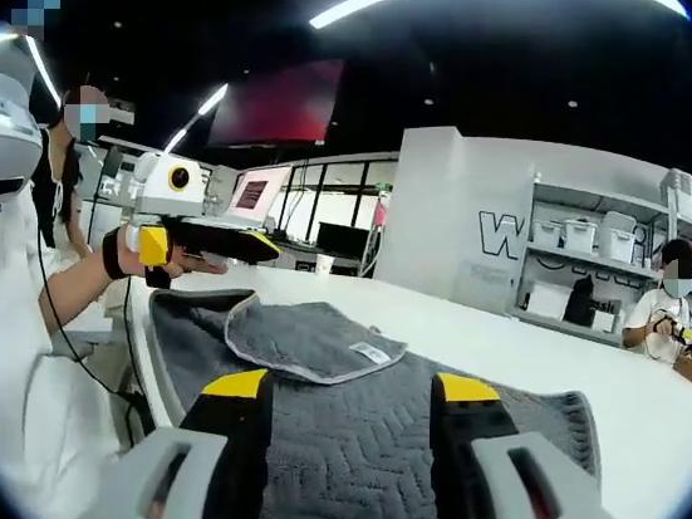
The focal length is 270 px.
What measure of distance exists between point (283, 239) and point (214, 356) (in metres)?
2.95

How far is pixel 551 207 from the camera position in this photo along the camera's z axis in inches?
80.77

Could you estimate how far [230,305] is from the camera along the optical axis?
328mm

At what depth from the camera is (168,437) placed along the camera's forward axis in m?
0.04

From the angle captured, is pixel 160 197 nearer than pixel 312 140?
Yes

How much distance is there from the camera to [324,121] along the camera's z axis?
73.0 cm

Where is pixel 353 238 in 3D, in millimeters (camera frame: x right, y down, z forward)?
(113, -316, 3934)

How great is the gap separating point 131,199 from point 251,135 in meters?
6.39

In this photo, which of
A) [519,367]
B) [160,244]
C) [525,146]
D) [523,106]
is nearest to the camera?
[160,244]

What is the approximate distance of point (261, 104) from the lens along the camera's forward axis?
835mm

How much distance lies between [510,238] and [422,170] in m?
1.28

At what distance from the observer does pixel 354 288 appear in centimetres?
94.7

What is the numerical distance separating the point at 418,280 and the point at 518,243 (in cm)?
117.3

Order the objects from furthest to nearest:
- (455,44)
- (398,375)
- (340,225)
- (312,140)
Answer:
1. (340,225)
2. (455,44)
3. (312,140)
4. (398,375)

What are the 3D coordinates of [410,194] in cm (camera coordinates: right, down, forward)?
(75.4, -76.5, 298.9)

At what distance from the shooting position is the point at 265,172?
0.93 metres

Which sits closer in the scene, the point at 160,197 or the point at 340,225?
the point at 160,197

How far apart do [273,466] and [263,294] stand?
446mm

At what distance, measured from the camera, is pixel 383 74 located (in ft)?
7.39

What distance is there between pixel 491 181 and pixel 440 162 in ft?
2.09

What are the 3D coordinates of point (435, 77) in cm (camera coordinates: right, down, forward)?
(88.8, -179.9, 206.3)

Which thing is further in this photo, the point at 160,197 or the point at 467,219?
the point at 467,219

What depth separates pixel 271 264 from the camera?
2618mm
